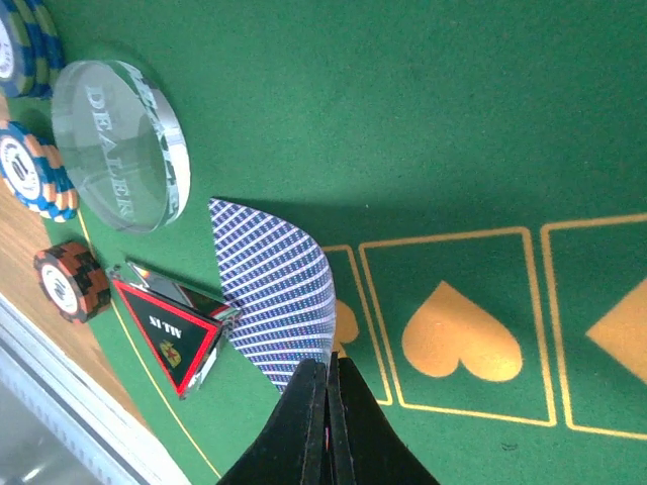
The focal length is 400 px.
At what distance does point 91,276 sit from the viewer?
183mm

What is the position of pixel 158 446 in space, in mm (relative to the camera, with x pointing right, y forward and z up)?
(-104, 244, -126)

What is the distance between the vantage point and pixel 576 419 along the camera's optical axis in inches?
3.85

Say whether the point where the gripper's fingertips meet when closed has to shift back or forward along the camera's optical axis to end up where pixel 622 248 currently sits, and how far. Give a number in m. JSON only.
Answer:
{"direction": "back", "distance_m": 0.017}

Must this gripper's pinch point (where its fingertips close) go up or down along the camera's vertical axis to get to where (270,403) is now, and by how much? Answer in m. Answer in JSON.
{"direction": "down", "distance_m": 0.032}

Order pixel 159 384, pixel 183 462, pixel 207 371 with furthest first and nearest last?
pixel 183 462 → pixel 159 384 → pixel 207 371

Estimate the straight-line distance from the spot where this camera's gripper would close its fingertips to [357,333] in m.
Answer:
0.029

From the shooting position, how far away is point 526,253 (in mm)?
89

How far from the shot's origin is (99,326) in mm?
213

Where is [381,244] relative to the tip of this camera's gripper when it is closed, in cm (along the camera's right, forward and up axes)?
(1.5, 1.1, 3.3)

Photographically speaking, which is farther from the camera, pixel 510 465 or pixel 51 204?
pixel 51 204

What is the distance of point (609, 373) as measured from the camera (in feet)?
0.294

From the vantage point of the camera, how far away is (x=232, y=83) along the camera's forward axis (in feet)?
0.362

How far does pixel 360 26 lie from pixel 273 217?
5.6cm

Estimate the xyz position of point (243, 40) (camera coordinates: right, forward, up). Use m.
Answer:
(-0.022, 0.104, 0.054)

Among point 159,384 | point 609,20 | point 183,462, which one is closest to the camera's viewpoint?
point 609,20

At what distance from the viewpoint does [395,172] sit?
0.317 ft

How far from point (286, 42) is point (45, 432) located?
1.361ft

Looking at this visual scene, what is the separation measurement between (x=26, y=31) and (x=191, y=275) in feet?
0.331

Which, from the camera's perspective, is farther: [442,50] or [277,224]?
[277,224]

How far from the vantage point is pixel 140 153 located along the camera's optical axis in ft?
0.434

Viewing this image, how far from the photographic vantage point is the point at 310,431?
0.218 ft

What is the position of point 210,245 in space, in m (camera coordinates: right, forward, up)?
(-0.041, 0.141, 0.000)

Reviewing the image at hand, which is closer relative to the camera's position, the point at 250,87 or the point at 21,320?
the point at 250,87

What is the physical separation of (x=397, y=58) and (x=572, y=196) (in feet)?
0.154

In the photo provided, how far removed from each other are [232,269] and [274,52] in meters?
0.071

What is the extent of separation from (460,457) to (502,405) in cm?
2.7
